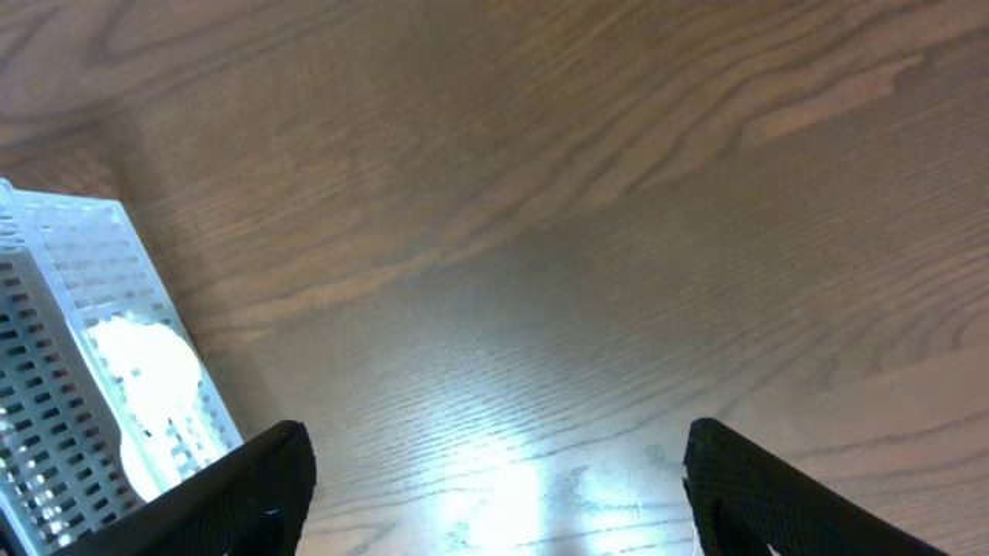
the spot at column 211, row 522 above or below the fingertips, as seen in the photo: below
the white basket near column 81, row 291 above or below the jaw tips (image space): above
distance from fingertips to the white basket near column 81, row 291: 34.9 centimetres
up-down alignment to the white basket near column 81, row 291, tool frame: down: 7.1 centimetres
